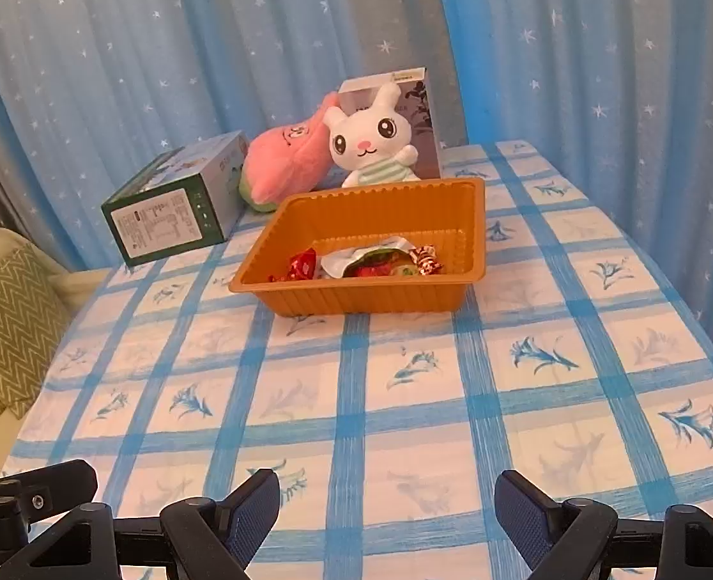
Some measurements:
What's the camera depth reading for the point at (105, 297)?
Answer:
28.5in
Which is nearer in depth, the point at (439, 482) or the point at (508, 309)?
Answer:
the point at (439, 482)
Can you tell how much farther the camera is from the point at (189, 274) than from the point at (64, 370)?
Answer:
4.8in
